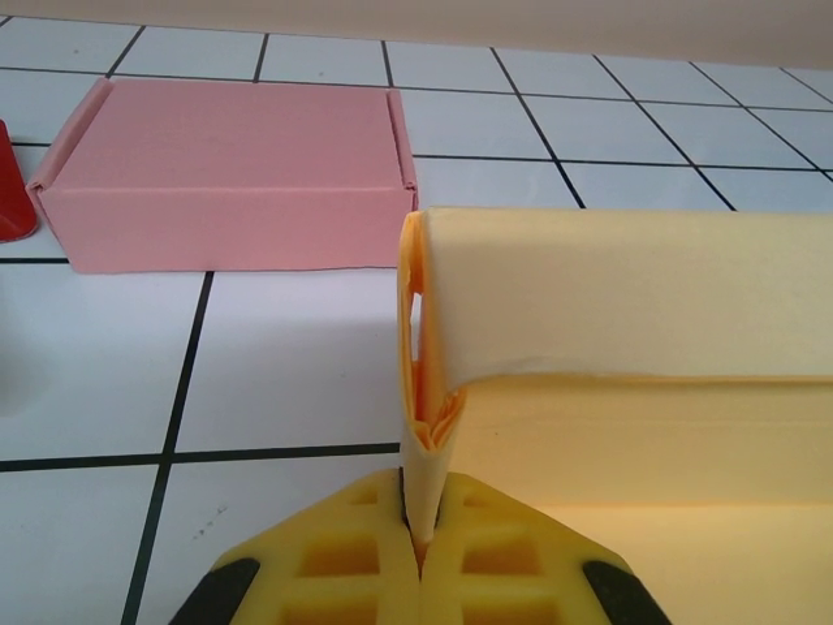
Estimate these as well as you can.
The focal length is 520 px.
Need the pink cardboard box at 165,175's length. (in cm) About 15.1 centimeters, I think.
If you stretched a string from the pink cardboard box at 165,175 straight to the red shovel at 18,220, how long would it be in cm? 8.5 centimeters
